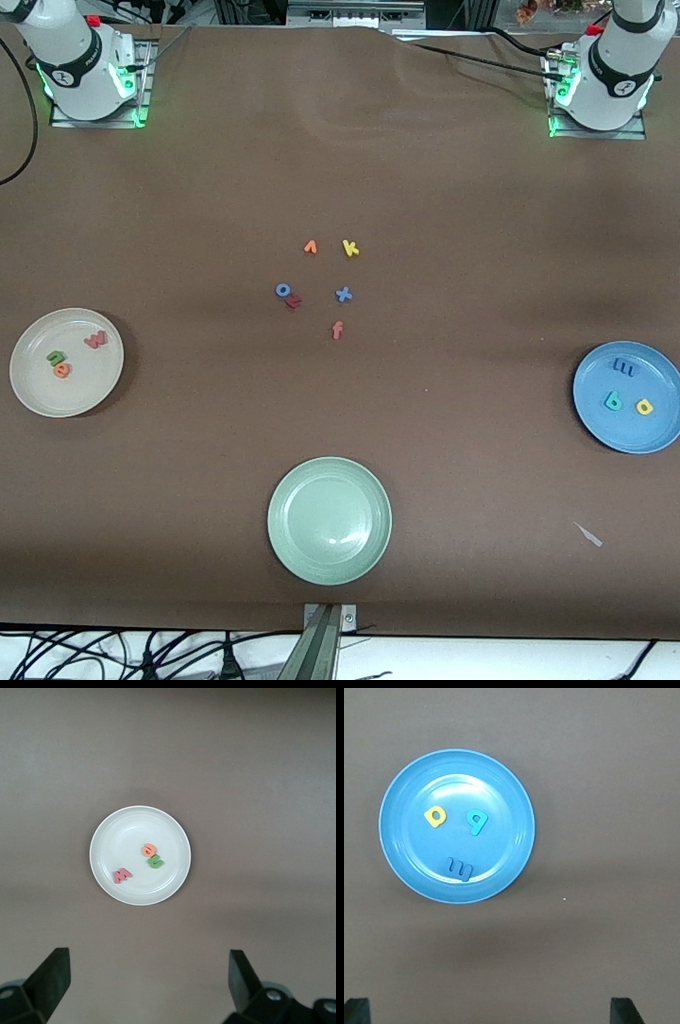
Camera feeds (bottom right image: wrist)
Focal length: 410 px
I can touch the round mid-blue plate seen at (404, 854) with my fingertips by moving 5.4 inches to the left, 1.1 inches up and 14.5 inches forward.
